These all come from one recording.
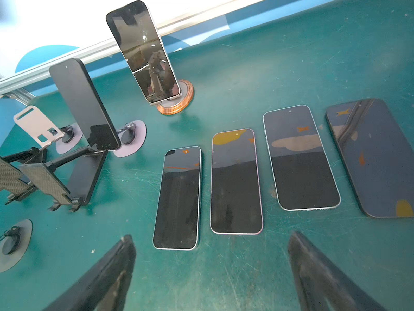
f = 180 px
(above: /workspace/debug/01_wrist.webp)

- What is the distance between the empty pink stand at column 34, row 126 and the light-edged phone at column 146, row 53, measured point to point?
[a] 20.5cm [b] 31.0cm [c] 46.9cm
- [b] 31.0cm
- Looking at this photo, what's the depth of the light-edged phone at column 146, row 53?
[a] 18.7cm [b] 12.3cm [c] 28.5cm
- [c] 28.5cm
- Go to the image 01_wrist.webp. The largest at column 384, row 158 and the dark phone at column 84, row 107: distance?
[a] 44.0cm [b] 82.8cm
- [a] 44.0cm
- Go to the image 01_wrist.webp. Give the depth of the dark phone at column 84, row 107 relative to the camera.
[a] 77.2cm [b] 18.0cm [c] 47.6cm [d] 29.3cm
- [d] 29.3cm
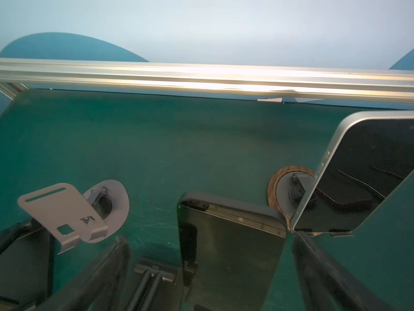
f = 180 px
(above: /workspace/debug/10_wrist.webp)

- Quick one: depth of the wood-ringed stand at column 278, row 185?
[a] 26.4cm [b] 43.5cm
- [a] 26.4cm
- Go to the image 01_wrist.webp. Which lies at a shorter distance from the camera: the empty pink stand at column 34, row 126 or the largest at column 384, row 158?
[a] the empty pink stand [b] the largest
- [b] the largest
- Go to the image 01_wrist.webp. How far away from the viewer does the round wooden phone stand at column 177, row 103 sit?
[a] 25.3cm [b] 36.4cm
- [b] 36.4cm
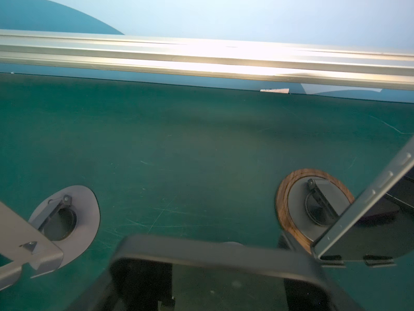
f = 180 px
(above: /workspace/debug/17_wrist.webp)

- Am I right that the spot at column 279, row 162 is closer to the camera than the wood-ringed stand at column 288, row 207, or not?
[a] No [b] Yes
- [a] No
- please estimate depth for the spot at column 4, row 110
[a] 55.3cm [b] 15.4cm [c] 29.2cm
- [c] 29.2cm
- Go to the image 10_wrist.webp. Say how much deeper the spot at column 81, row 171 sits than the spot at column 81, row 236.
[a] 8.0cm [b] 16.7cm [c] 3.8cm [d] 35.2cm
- [a] 8.0cm
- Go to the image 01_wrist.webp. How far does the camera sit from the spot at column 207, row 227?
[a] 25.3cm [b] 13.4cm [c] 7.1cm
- [a] 25.3cm
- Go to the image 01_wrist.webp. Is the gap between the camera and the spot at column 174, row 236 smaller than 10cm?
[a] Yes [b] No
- [b] No
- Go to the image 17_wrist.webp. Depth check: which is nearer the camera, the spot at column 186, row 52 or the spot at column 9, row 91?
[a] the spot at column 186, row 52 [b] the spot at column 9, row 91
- [a] the spot at column 186, row 52
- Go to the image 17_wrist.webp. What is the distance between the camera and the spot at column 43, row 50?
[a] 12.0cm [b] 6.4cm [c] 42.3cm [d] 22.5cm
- [d] 22.5cm
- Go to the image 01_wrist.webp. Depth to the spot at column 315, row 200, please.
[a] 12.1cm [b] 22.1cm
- [b] 22.1cm
